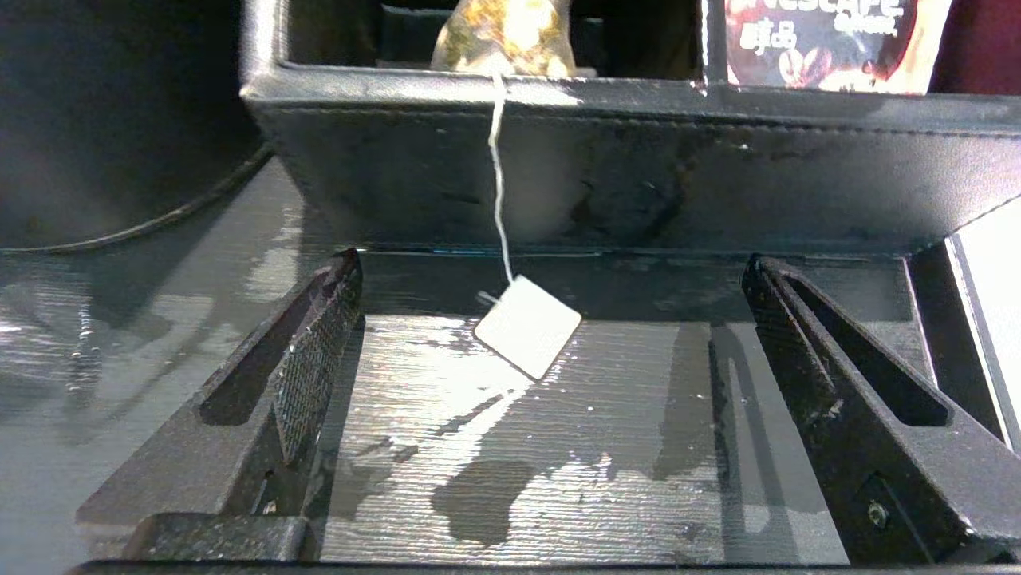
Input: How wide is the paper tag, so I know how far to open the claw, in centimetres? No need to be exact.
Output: about 2 cm
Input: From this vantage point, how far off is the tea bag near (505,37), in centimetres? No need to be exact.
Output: about 12 cm
